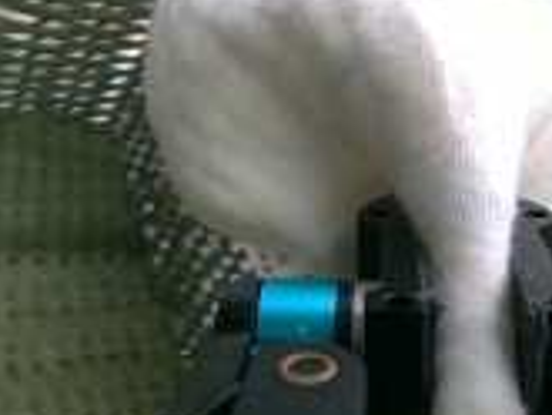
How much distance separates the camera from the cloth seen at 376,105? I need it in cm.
10.5 cm

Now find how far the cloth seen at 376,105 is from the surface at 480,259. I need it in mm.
29 mm

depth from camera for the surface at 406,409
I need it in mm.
80 mm

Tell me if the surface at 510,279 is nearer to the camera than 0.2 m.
yes

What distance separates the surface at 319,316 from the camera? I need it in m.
0.084 m

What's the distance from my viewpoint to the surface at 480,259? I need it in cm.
9.0 cm

